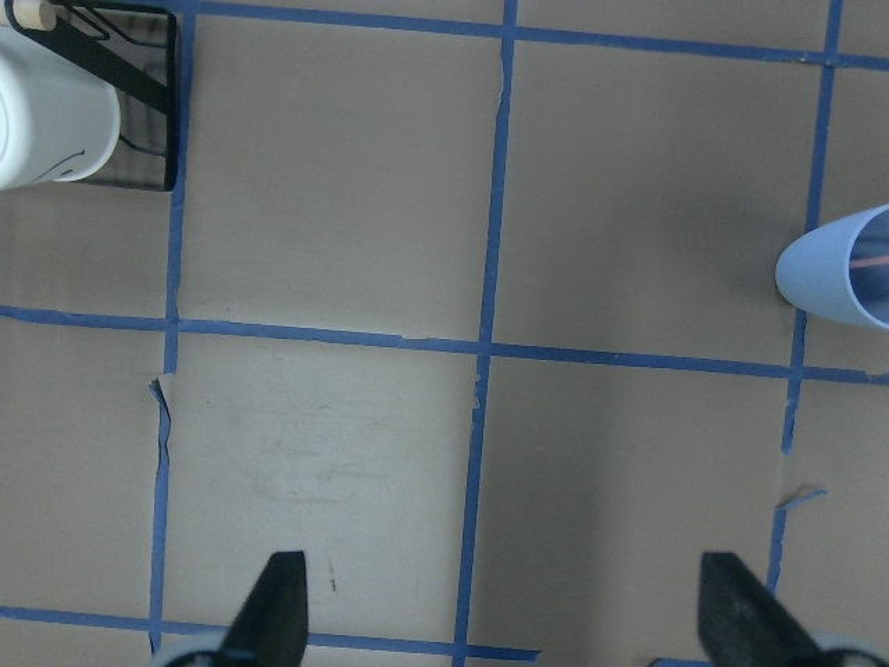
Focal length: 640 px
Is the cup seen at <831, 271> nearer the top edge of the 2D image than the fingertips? Yes.
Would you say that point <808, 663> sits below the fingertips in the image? Yes.
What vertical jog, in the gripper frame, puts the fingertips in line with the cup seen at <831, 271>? Up: 2.7 in.
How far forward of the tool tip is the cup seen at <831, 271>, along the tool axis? 10.0 in.
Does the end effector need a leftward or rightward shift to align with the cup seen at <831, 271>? Right.
